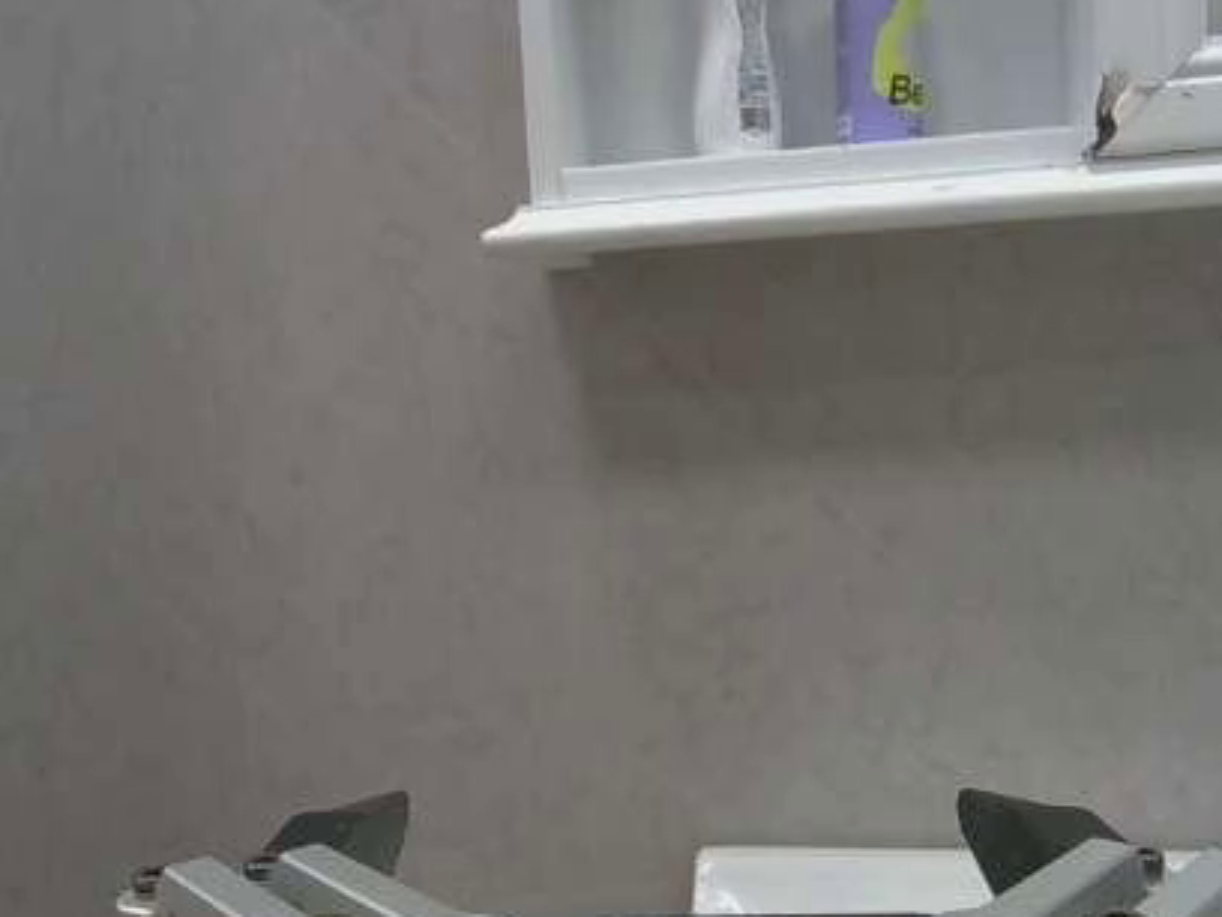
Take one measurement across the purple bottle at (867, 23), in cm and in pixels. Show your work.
Real size ≈ 4.5 cm
Edges: (835, 25), (925, 21)
Size in the image = √((925 − 835)² + (25 − 21)²) = 90 px
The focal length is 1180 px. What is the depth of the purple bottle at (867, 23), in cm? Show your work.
Depth = focal length × real size / size in the image = 1180 × 4.5 / 90 = 59.0 cm
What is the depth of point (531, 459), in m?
0.721
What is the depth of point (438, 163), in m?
0.704
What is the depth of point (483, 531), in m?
0.734
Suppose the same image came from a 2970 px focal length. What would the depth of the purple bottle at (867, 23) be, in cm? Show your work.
Depth = focal length × real size / size in the image = 2970 × 4.5 / 90 = 148.5 cm
